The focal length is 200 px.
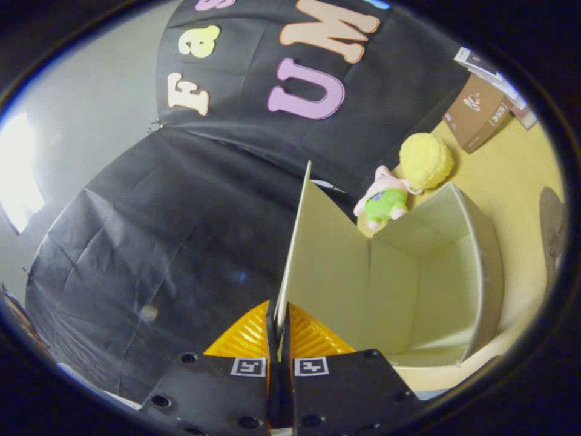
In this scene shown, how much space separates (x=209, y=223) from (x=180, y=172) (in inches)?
14.34

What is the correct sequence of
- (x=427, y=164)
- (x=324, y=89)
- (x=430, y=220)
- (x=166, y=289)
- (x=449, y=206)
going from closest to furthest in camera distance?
(x=449, y=206), (x=430, y=220), (x=427, y=164), (x=166, y=289), (x=324, y=89)

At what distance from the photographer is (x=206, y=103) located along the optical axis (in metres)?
0.811

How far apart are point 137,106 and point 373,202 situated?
62.20 inches

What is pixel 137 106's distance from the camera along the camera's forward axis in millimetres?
837

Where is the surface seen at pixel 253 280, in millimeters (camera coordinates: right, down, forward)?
(-127, 249, 656)

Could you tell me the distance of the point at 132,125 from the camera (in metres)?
0.910

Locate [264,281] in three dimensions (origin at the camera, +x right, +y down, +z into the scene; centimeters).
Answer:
(-8.9, 25.6, 66.5)

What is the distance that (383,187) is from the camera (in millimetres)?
556

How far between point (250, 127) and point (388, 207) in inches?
30.93

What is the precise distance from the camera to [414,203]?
1.638 feet

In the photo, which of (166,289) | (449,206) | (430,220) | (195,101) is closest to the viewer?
(449,206)

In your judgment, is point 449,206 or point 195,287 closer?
point 449,206

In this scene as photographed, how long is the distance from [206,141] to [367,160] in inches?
34.33

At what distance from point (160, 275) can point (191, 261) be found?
0.448 ft

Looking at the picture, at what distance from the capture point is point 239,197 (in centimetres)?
83.2

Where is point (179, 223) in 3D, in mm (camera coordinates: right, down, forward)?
(-436, 20, 696)

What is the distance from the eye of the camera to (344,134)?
79.1 cm

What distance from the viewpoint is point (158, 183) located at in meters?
0.771

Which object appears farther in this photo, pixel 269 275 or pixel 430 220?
pixel 269 275

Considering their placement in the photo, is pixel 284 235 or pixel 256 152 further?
pixel 256 152

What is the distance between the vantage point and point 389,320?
258 mm

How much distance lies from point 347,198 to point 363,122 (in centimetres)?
47.7
